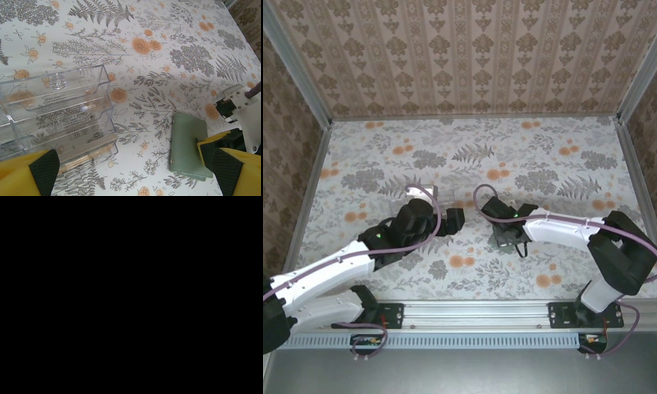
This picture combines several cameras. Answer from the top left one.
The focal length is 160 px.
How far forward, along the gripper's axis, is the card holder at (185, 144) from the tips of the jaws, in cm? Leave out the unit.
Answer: 14.8
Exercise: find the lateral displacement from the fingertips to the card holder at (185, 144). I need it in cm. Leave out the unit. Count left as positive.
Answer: -9.3
